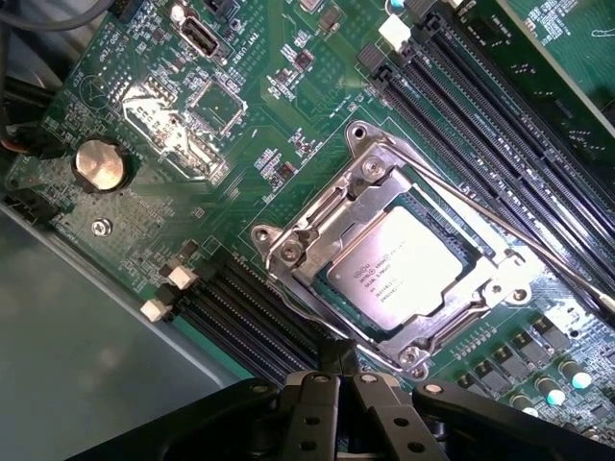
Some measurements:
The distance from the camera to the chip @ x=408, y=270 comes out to 0.150 meters.
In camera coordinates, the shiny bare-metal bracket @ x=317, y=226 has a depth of 0.149 meters.
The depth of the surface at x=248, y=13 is 0.133 meters.
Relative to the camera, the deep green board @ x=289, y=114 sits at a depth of 0.143 meters.
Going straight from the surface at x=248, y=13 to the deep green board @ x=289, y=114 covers 0.037 meters.
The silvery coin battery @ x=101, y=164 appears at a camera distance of 0.149 meters.
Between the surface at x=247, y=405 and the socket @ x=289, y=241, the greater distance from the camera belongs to the socket @ x=289, y=241.
